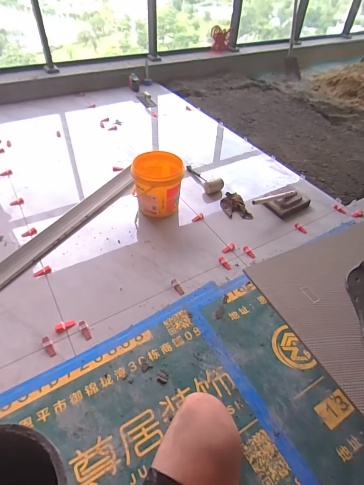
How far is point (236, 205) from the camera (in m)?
1.47
